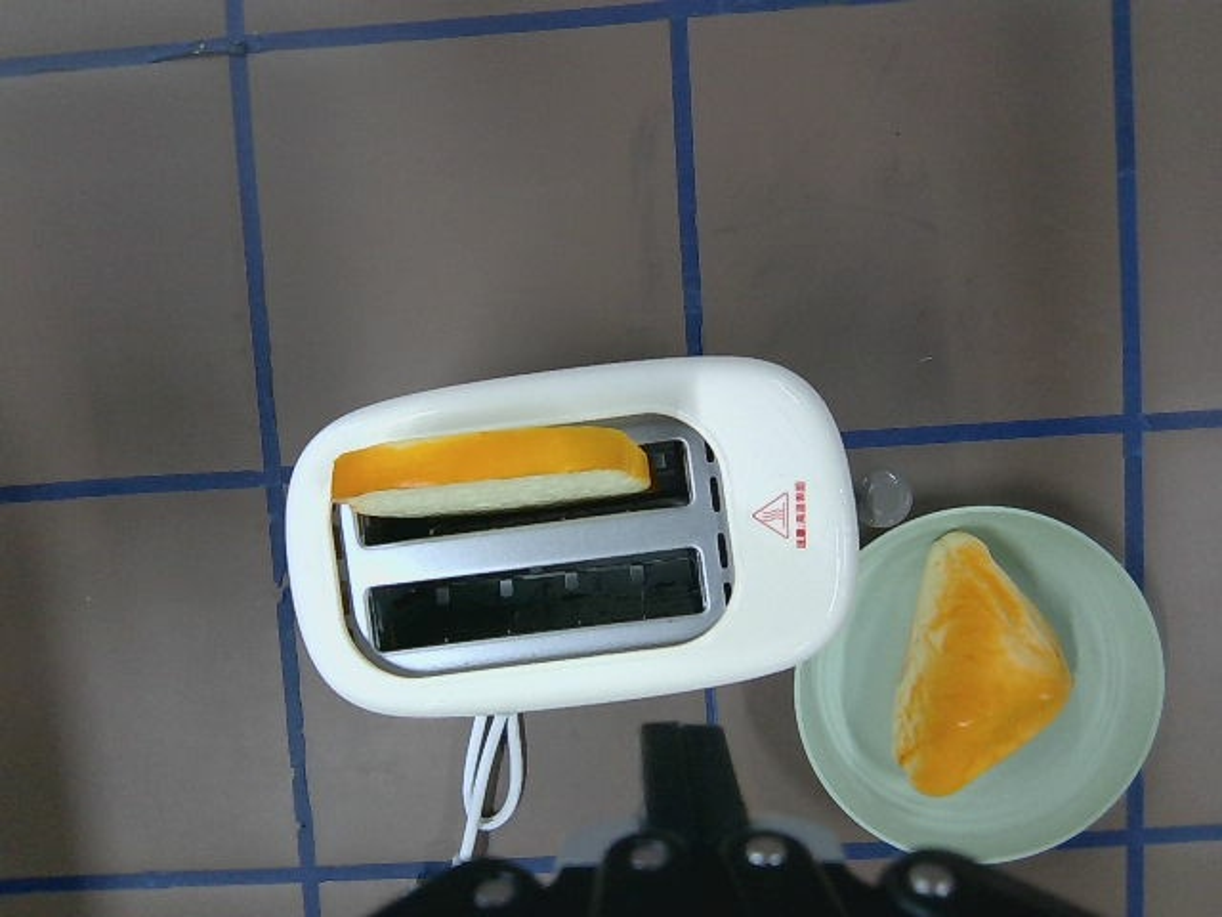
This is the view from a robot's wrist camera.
What's the camera's distance to the white rounded plastic two-slot toaster? Round it. Use a full sentence.
The white rounded plastic two-slot toaster sits 34 cm from the camera.

Need the white rounded plastic two-slot toaster's length. Round it. Use a full sentence.
Tip to tip, the white rounded plastic two-slot toaster measures about 22 cm.

Teleop here, how wide is the white rounded plastic two-slot toaster so I can set the jaws? Round it. Use a full sentence.
The span of the white rounded plastic two-slot toaster from edge to edge is 13 cm.

